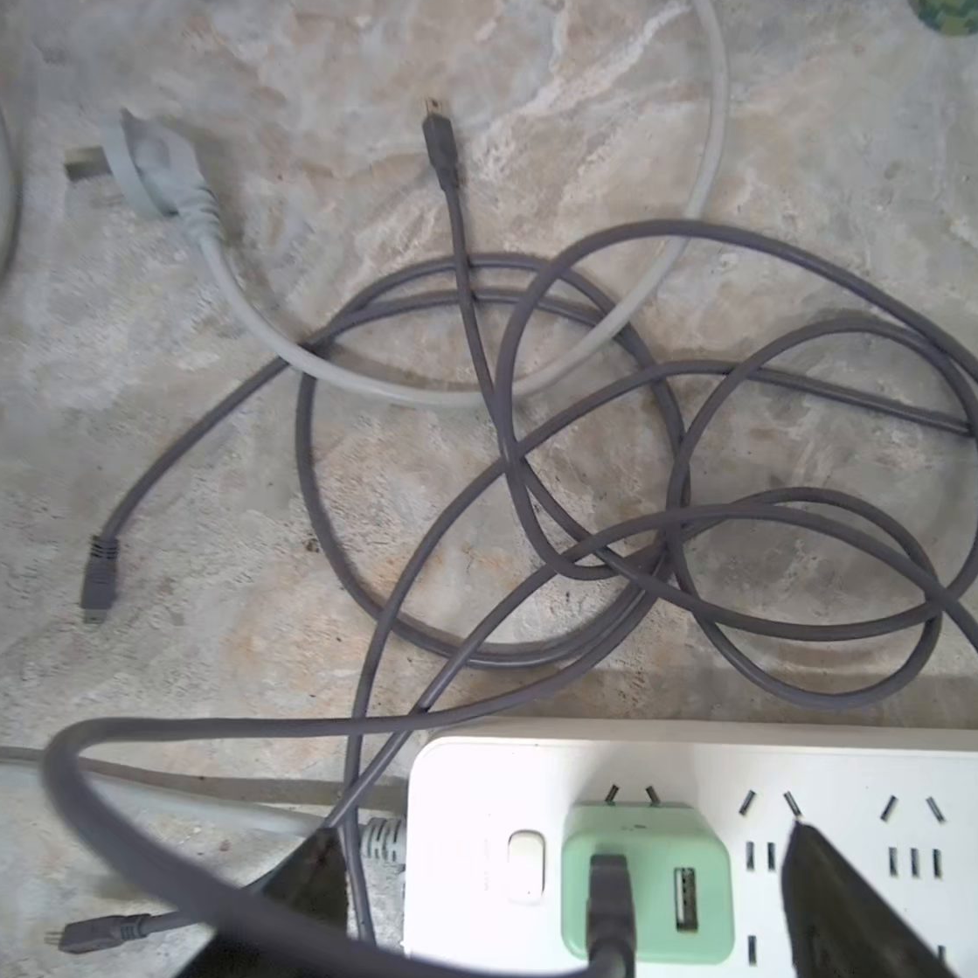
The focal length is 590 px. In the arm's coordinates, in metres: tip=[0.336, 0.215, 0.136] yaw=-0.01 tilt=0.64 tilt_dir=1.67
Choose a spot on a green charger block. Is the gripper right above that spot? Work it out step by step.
Green charger block: pixel (672, 850)
Going straight down, the gripper lands at: (583, 740)
Error right in the picture ≈ 0.023 m
Error up in the picture ≈ -0.016 m
Picture right, in the arm's axes = (cos(yaw), sin(yaw)) = (cos(-0.01), sin(-0.01)) = (1.000, -0.010)
Picture up, in the arm's axes = (-sin(yaw), cos(yaw)) = (0.010, 1.000)
Move = error right * picture right + error up * picture up = 0.023 * (1.000, -0.010) + (-0.016) * (0.010, 1.000) = (0.023, -0.016) m
New position = tip + move = (0.336, 0.215) + (0.023, -0.016) = (0.359, 0.199) m
Distance to move = sqrt(0.023^2 + (-0.016)^2) = 0.028 m
Lined up (within 0.02 m)? 0.028 >= 0.02, so no
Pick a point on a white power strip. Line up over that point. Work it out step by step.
White power strip: pixel (917, 800)
Going straight down, the gripper lands at: (583, 740)
Error right in the picture ≈ 0.100 m
Error up in the picture ≈ -0.014 m
Picture right, in the arm's axes = (cos(yaw), sin(yaw)) = (cos(-0.01), sin(-0.01)) = (1.000, -0.010)
Picture up, in the arm's axes = (-sin(yaw), cos(yaw)) = (0.010, 1.000)
Move = error right * picture right + error up * picture up = 0.100 * (1.000, -0.010) + (-0.014) * (0.010, 1.000) = (0.100, -0.015) m
New position = tip + move = (0.336, 0.215) + (0.100, -0.015) = (0.436, 0.200) m
Distance to move = sqrt(0.100^2 + (-0.015)^2) = 0.101 m
Already lined up (within 0.02 m)? 0.101 >= 0.02, so no
